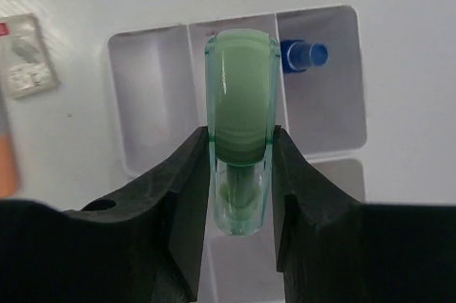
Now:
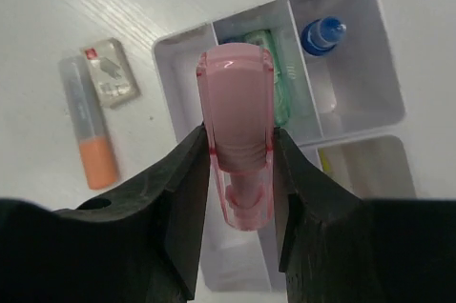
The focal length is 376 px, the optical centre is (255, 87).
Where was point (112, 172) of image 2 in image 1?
[12, 180]
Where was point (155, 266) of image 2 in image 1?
on the gripper
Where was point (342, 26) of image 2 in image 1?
[328, 52]
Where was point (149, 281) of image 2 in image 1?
on the gripper
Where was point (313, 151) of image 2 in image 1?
hidden
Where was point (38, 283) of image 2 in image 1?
on the gripper
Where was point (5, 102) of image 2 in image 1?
out of view
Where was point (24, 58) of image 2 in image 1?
out of view
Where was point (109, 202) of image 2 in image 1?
on the gripper
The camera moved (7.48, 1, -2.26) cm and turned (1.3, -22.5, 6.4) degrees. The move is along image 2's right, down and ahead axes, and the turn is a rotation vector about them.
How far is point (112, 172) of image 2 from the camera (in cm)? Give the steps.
In image 1: (12, 180)
Lens distortion: small
Corrected for the turn = (12, 180) rotated by (-1.3, 22.5, -6.4) degrees = (195, 191)
Parallax in x = 195 - 112 = 83 px
Pixels from centre = 195 - 255 = -60 px
Depth = (focal length * move right - pixels from centre * move ahead) / parallax = (376 * 7.48 - (-60) * (-2.26)) / 83 = (2812.48 - 135.6) / 83 = 2676.88 / 83 = 32.3 cm
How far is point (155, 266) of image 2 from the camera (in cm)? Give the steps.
In image 1: it moves with the camera, so can't triangulate
Depth ~ 6.7 cm
